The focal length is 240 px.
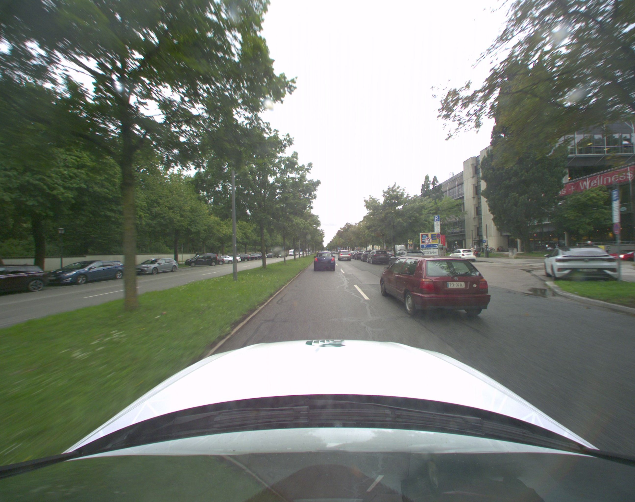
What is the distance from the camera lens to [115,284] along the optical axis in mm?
14575

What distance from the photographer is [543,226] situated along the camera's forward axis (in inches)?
1292

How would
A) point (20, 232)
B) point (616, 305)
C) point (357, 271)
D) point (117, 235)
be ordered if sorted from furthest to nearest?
1. point (20, 232)
2. point (117, 235)
3. point (357, 271)
4. point (616, 305)

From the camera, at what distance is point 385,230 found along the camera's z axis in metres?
29.8

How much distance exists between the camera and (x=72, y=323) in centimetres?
443

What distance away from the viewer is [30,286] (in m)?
12.5

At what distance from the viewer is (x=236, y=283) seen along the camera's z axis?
32.3 feet

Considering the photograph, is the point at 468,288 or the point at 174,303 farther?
the point at 174,303

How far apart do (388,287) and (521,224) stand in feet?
100

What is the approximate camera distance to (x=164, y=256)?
154 ft

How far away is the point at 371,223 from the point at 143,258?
39707 mm

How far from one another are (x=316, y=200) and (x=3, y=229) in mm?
32029

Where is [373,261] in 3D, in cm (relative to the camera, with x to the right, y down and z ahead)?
(580, 135, 2691)

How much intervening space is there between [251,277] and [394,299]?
7487 millimetres

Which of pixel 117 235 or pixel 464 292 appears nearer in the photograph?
pixel 464 292

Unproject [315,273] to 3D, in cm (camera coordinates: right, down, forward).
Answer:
(-47, 162, 1642)

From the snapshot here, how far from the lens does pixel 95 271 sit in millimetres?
16374

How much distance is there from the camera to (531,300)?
727 centimetres

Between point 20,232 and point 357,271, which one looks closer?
point 357,271

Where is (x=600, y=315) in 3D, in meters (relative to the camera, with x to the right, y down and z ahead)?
(6.51, 1.51, 5.55)

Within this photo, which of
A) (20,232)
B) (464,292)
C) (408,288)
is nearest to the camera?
(464,292)

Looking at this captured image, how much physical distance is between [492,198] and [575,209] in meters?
7.61

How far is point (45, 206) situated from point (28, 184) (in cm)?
162
